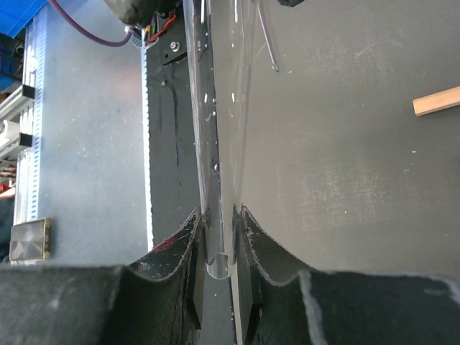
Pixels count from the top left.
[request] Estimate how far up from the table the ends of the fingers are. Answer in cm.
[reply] About 14.2 cm
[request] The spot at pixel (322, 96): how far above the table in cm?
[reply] About 0.0 cm
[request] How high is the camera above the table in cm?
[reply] About 26.5 cm
